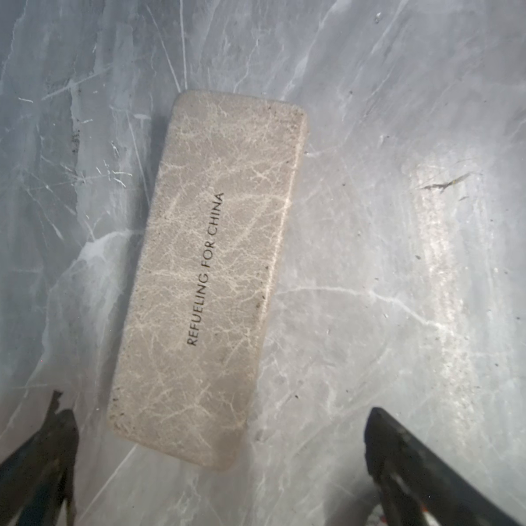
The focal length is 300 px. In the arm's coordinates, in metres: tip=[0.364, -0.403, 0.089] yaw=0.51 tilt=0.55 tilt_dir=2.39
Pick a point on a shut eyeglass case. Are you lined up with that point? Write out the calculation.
Shut eyeglass case: pixel (212, 254)
Spot straight below the gripper: (240, 383)
Gap right in the picture ≈ -0.013 m
Gap up in the picture ≈ 0.054 m
Picture right, in the arm's axes = (cos(yaw), sin(yaw)) = (cos(0.51), sin(0.51)) = (0.873, 0.488)
Picture up, in the arm's axes = (-sin(yaw), cos(yaw)) = (-0.488, 0.873)
Move = gap right * picture right + gap up * picture up = -0.013 * (0.873, 0.488) + 0.054 * (-0.488, 0.873) = (-0.038, 0.041) m
Target = tip + move = (0.364, -0.403) + (-0.038, 0.041) = (0.326, -0.362) m
Distance to move = sqrt((-0.038)^2 + 0.041^2) = 0.056 m
Lined up (within 0.02 m)? 0.056 >= 0.02, so no
